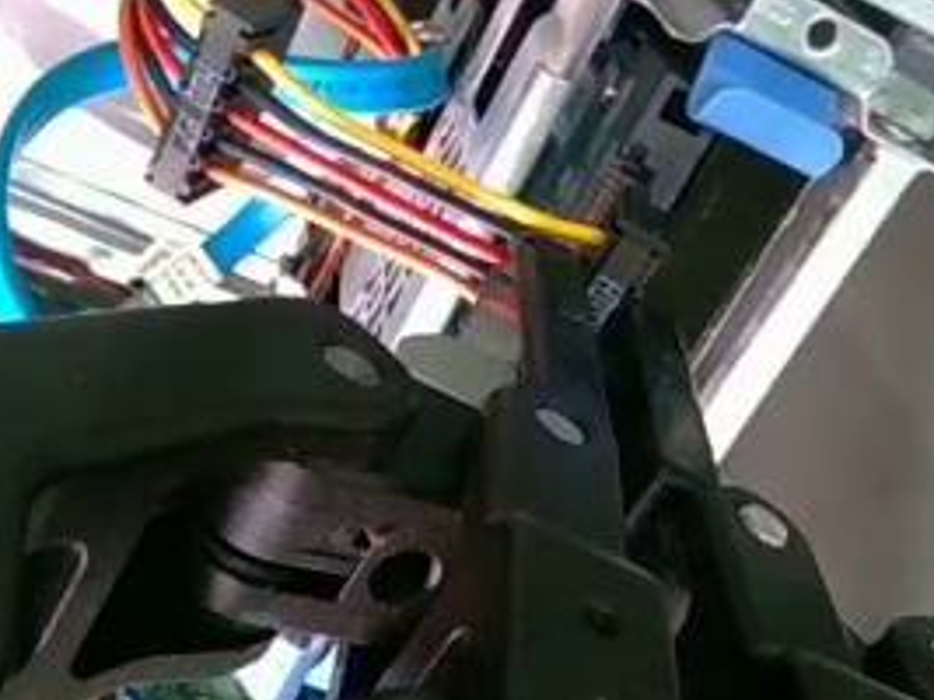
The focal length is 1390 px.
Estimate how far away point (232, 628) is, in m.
0.115
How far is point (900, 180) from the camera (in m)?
0.160
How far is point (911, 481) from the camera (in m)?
0.237
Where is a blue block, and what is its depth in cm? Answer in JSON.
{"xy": [778, 96], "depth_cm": 14.5}
